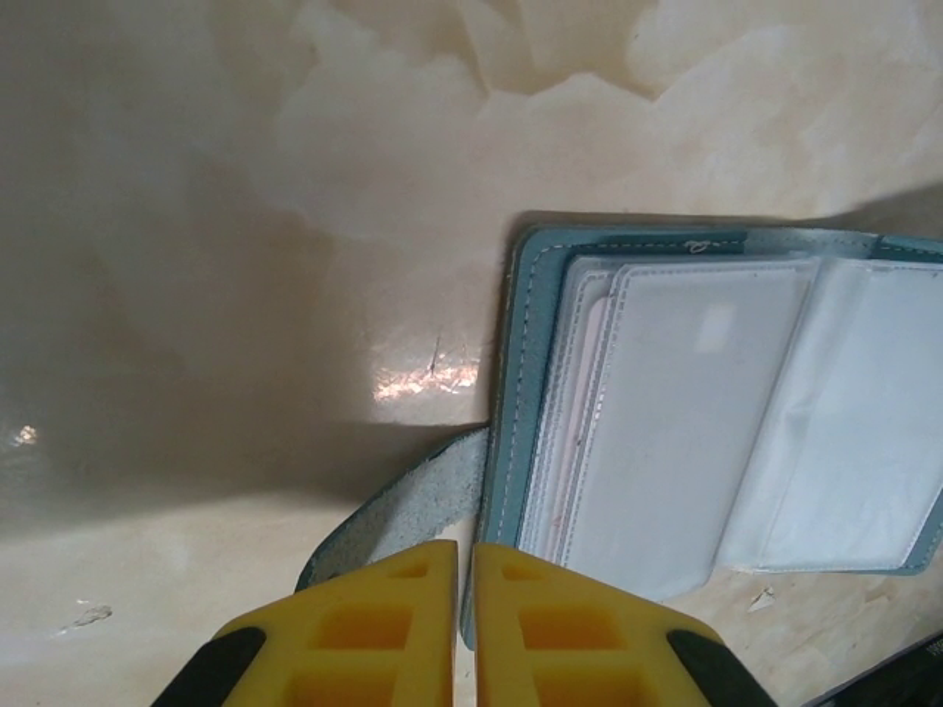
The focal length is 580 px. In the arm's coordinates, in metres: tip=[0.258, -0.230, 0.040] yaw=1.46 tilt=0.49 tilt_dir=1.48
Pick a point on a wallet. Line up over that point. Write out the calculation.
Wallet: at (507, 427)
Spot straight below the gripper: (405, 482)
Offset right in the image ≈ 0.021 m
Offset up in the image ≈ 0.008 m
Image right, in the arm's axes = (cos(yaw), sin(yaw)) = (cos(1.46), sin(1.46)) = (0.111, 0.994)
Image up, in the arm's axes = (-sin(yaw), cos(yaw)) = (-0.994, 0.111)
Move = offset right × image right + offset up × image up = 0.021 × (0.111, 0.994) + 0.008 × (-0.994, 0.111) = (-0.006, 0.022) m
Goal = tip + move = (0.258, -0.230) + (-0.006, 0.022) = (0.252, -0.208) m
Distance to move = √((-0.006)² + 0.022²) = 0.023 m
Lined up before moving (within 0.02 m)? 0.023 ≥ 0.02, so no
